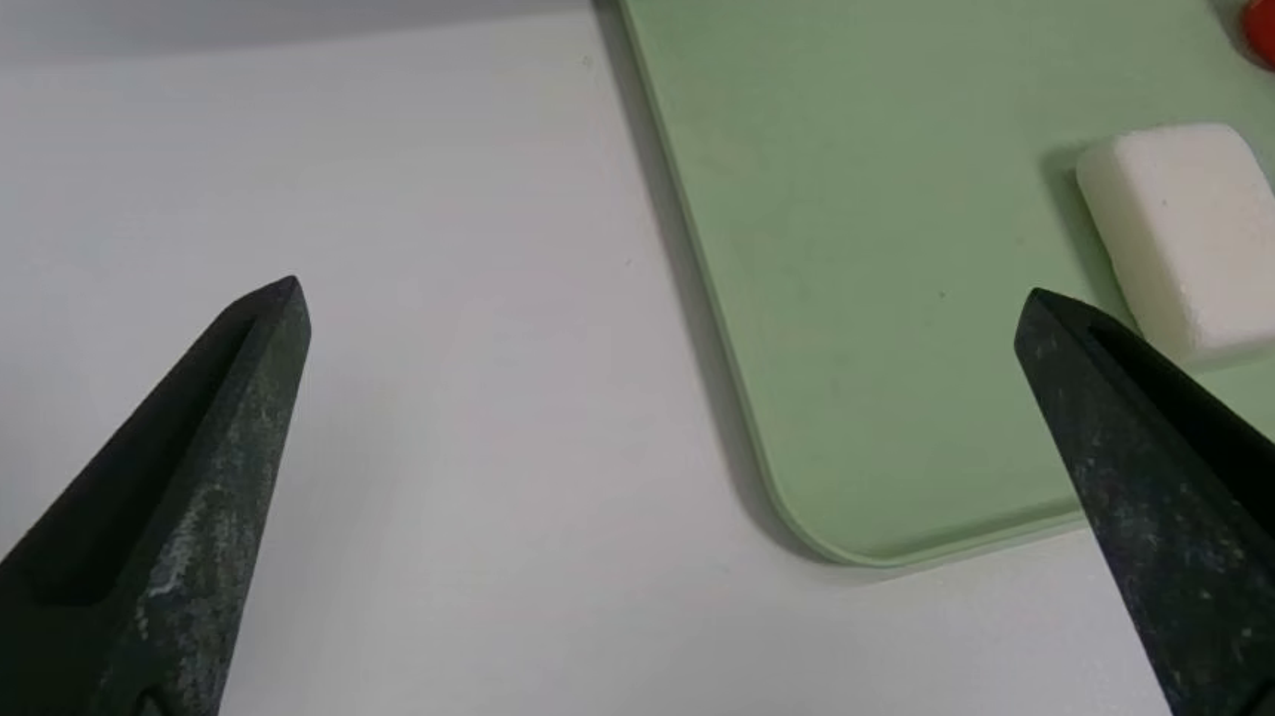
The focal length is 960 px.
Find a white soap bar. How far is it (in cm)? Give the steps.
Location: (1189, 221)
Edge pixels: (1155, 130), (1245, 351)
Apparent size = √((1245 - 1155)² + (351 - 130)²) = 239 px
Actual size ≈ 8.5 cm
Distance = focal length × actual size / apparent size = 960 × 8.5 / 239 = 34.1 cm
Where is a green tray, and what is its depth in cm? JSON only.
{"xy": [906, 28], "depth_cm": 38.0}
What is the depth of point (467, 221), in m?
0.32
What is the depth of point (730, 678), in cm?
27.9
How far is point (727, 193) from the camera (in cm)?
33.8
